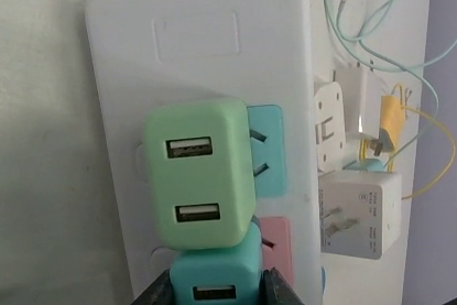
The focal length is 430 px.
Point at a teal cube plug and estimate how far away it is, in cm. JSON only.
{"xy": [197, 149], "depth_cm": 12.3}
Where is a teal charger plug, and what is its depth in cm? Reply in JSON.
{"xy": [214, 281], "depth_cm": 12.9}
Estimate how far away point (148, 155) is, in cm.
12.3
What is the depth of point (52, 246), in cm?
15.9
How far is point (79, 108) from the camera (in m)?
0.164
